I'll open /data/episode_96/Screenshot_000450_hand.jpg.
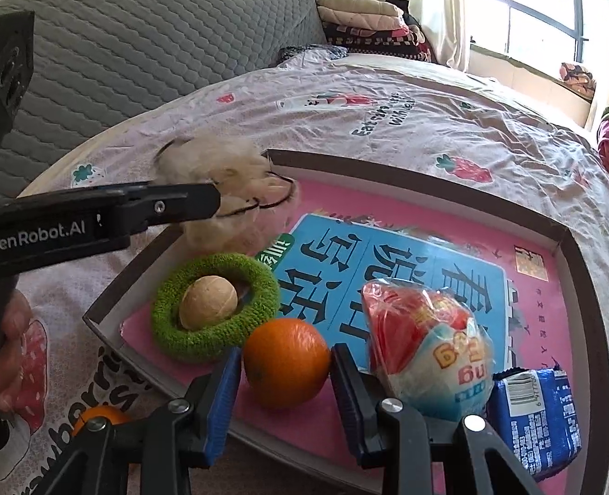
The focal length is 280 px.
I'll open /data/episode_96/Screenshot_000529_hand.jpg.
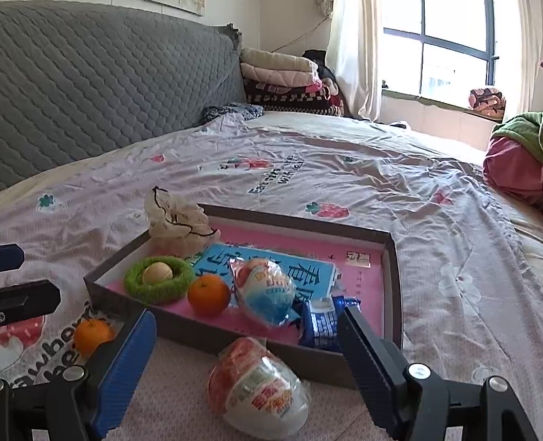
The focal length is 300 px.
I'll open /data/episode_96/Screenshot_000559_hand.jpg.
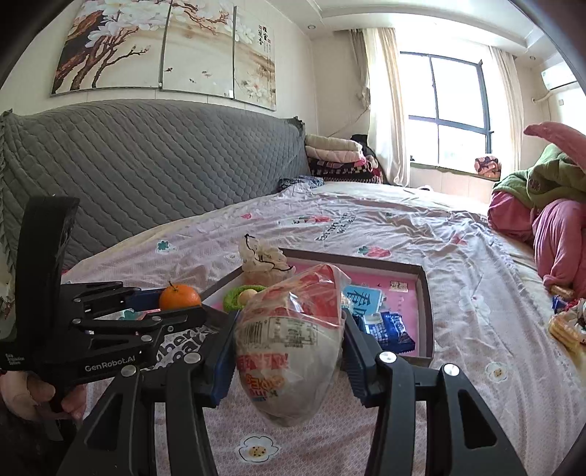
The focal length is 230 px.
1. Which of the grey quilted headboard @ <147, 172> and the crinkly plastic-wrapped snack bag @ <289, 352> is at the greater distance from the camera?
The grey quilted headboard
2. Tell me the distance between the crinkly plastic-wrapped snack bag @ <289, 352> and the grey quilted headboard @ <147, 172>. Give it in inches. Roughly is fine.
35 inches
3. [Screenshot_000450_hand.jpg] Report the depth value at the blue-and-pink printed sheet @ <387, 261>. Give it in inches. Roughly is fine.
7 inches
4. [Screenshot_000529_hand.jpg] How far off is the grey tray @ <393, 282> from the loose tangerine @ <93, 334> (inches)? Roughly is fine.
12 inches
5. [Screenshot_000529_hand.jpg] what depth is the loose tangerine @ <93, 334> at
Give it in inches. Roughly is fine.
8 inches
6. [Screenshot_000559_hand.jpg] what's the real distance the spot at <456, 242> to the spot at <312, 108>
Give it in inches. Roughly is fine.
103 inches
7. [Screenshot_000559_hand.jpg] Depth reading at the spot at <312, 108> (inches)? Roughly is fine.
93 inches
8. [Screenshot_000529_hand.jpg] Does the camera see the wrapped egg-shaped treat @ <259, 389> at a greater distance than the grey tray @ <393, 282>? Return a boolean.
False
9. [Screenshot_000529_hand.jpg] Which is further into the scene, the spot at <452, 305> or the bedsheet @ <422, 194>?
The bedsheet @ <422, 194>
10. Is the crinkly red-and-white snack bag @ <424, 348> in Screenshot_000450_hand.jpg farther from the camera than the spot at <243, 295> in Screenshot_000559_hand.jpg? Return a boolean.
False
